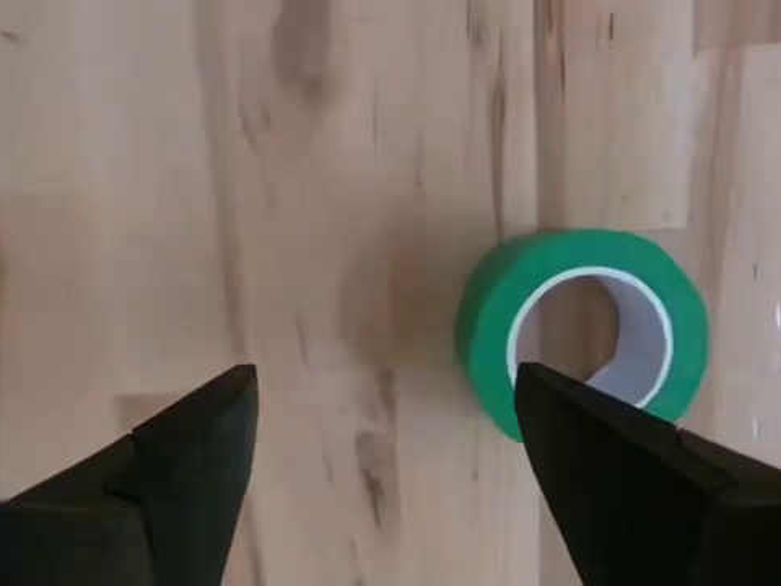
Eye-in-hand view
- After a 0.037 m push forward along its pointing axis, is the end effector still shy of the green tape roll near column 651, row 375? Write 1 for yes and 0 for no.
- 0
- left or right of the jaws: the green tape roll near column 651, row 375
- Looks like right.
